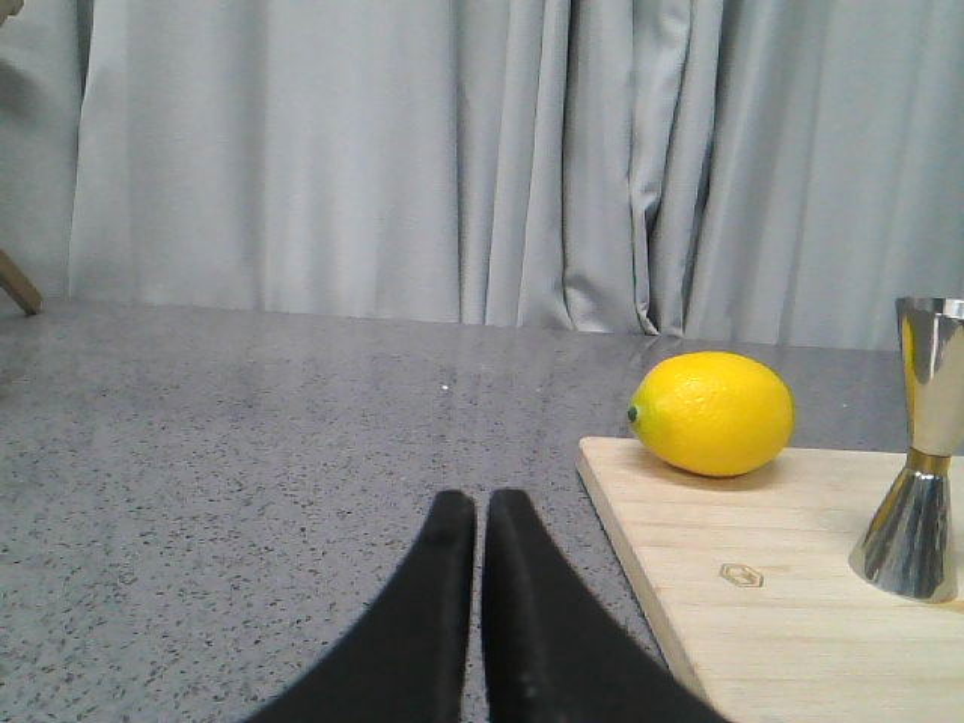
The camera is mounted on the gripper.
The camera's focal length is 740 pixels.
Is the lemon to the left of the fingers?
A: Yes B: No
B: No
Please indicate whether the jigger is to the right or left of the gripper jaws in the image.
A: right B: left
A: right
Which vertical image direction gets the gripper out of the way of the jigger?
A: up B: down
A: up
